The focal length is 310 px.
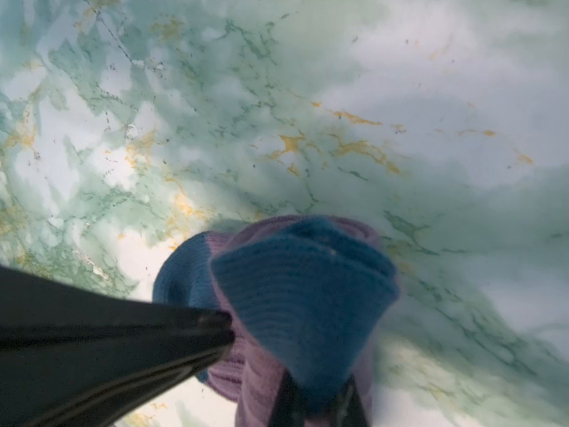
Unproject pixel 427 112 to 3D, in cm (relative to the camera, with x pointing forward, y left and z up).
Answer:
(9.7, -4.9, 3.2)

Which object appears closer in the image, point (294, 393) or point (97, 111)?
point (294, 393)

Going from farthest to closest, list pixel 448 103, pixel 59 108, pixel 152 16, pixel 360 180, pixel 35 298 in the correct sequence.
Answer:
1. pixel 59 108
2. pixel 152 16
3. pixel 360 180
4. pixel 448 103
5. pixel 35 298

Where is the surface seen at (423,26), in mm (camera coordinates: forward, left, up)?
(93, -46, 57)

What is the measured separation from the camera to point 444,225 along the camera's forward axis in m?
0.101

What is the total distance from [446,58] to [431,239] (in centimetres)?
5.6

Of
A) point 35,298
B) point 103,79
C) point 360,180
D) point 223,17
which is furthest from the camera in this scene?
point 103,79

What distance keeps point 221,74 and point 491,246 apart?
12.8cm

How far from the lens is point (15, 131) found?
26.3 cm

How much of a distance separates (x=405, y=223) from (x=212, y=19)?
12.0cm

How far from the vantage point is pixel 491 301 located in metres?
0.098

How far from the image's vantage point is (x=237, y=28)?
13.2 cm

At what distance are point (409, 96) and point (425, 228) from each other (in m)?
0.044

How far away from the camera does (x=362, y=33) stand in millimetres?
104

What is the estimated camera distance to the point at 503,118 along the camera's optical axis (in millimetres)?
86

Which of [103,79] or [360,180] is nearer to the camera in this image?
[360,180]

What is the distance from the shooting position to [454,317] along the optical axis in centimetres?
10.5

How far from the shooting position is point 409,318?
4.48 inches

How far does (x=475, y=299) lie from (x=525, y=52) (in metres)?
0.074

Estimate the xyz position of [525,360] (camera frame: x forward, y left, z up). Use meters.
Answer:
(0.096, -0.079, -0.045)

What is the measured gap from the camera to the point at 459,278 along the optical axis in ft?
0.334

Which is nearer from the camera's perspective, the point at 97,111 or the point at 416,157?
the point at 416,157

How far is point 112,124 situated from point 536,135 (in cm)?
21.0
